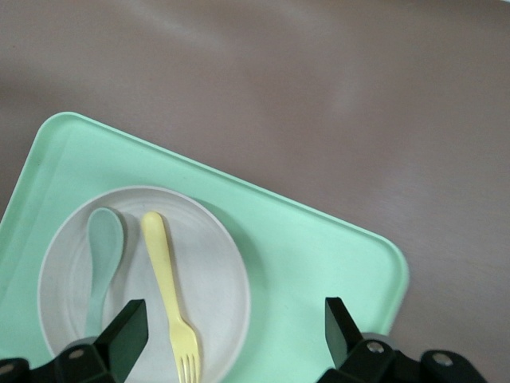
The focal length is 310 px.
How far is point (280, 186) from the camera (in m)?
0.286
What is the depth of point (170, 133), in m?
0.301
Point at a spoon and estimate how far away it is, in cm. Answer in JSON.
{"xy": [105, 230], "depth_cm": 27.9}
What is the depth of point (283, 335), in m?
0.276
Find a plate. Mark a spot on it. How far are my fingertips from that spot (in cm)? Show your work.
Where the fingertips would meet: pixel (236, 305), depth ≈ 16.4 cm
Plate: pixel (211, 278), depth ≈ 28.4 cm
Forward = object depth - fingertip depth = 28.4 - 16.4 = 12.0 cm
Right of the fingertips ≈ -3.1 cm
Down from the fingertips ≈ 2.0 cm
Distance = √(forward² + right² + down²) = √(12.0² + (-3.1)² + 2.0²) = 12.6 cm
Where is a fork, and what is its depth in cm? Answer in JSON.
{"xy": [183, 337], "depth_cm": 27.7}
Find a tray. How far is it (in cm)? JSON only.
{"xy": [305, 255], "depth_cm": 27.7}
